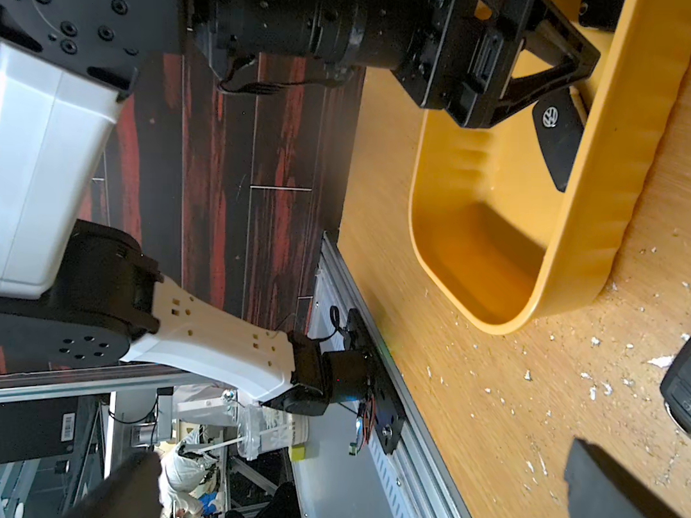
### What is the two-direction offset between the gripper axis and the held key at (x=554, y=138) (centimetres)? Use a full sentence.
The sideways and vertical offset from the gripper's axis to the held key at (x=554, y=138) is 12.5 cm right and 1.2 cm up.

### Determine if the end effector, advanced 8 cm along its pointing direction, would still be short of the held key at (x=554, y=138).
Yes.

